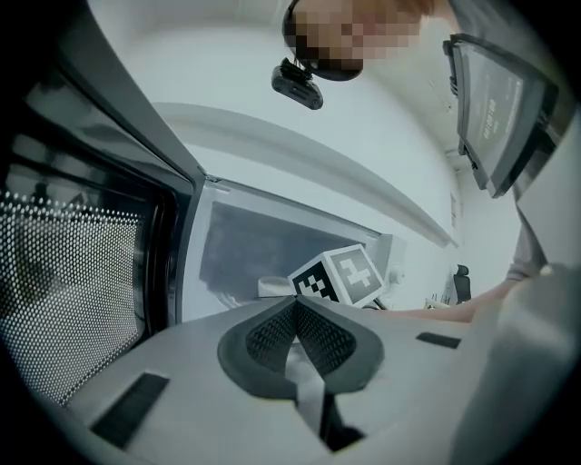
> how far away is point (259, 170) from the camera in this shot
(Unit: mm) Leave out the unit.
681
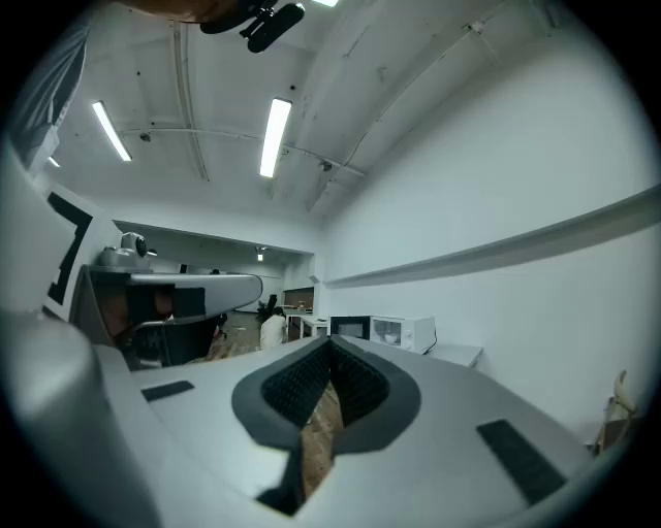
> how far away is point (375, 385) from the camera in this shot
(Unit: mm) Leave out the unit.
62
